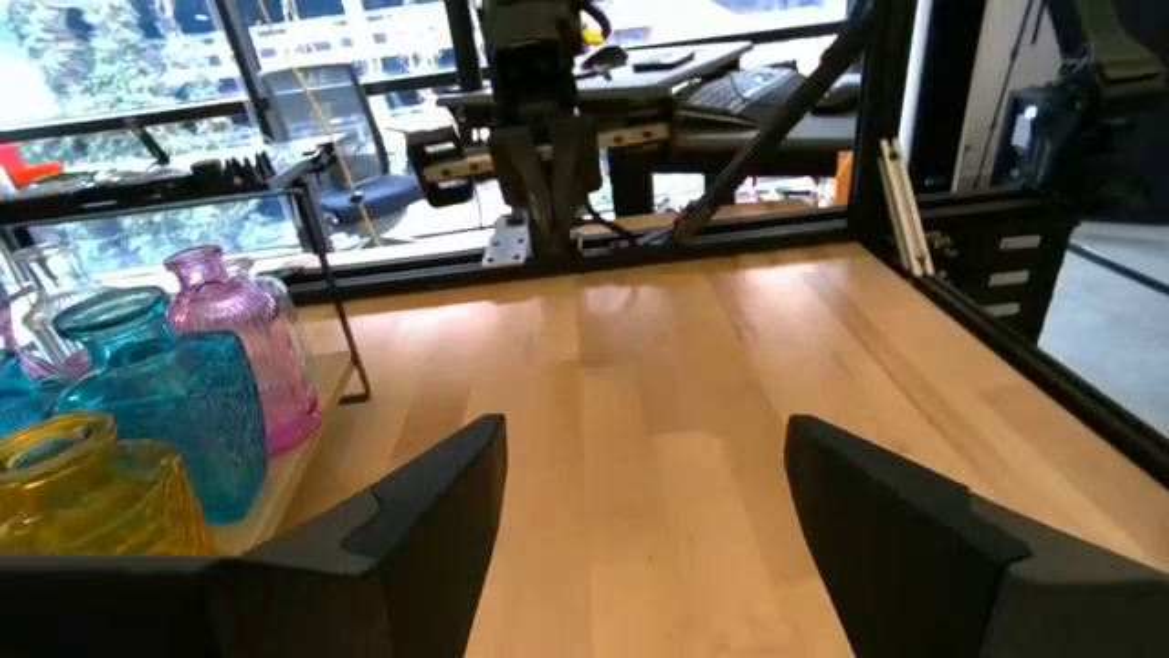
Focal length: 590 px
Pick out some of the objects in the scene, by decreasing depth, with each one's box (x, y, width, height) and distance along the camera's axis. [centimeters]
- black office chair: [261, 64, 163, 168]; 258.8 cm
- black metal rack: [0, 144, 371, 260]; 189.4 cm
- black keyboard: [676, 68, 128, 58]; 99.9 cm
- orange object: [833, 152, 20, 53]; 85.8 cm
- clear glass vase: [15, 243, 89, 135]; 40.6 cm
- clear glass vase: [225, 256, 89, 126]; 37.4 cm
- pink glass vase: [164, 245, 156, 210]; 33.9 cm
- teal glass vase: [55, 287, 212, 236]; 28.3 cm
- yellow glass vase: [0, 413, 214, 143]; 22.7 cm

